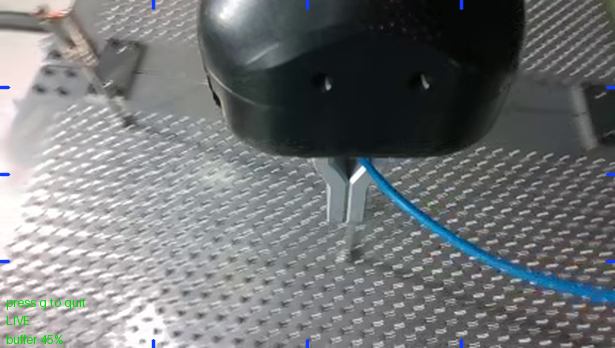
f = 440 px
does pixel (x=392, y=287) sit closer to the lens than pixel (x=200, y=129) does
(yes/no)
Yes
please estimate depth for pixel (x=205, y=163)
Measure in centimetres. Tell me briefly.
In this image, the depth of pixel (x=205, y=163) is roughly 51.4 centimetres.
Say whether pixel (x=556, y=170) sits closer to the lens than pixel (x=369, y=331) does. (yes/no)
No
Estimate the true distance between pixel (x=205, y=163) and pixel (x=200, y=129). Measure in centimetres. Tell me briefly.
The straight-line distance between pixel (x=205, y=163) and pixel (x=200, y=129) is 4.9 centimetres.
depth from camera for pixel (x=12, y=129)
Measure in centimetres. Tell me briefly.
Along the camera's viewing axis, pixel (x=12, y=129) is 53.0 centimetres out.
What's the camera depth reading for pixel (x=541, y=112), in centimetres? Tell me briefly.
Pixel (x=541, y=112) has a depth from the camera of 56.2 centimetres.
